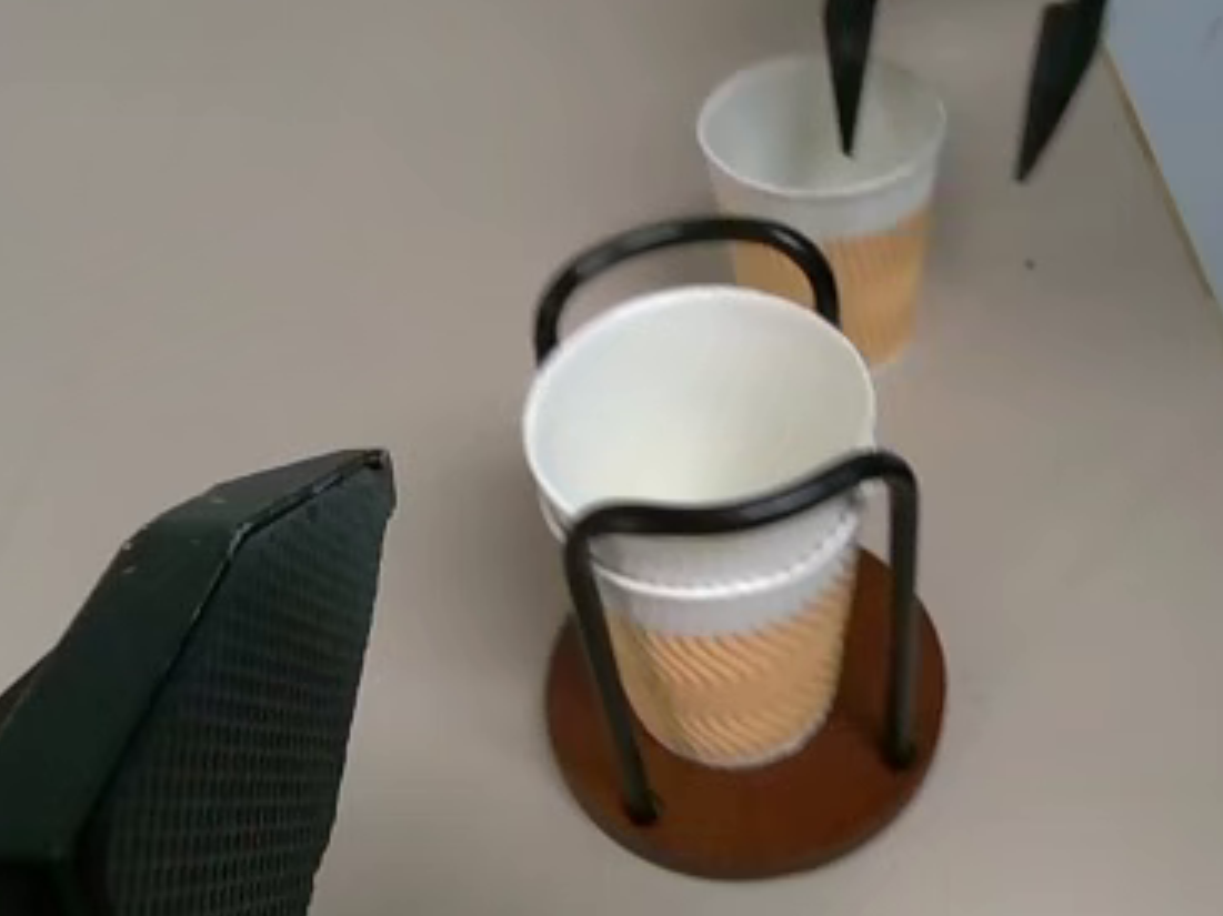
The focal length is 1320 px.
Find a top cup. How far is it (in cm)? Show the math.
Pixel: (768, 124)
Edges: (747, 69), (925, 254)
Span in the image = sqrt((925 - 747)^2 + (254 - 69)^2) = 257 px
True span ≈ 7.7 cm
Depth = focal length * true span / span in the image = 1320 * 7.7 / 257 = 39.5 cm
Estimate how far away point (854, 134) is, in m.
0.387
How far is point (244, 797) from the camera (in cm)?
7.4
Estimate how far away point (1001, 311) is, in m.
0.430
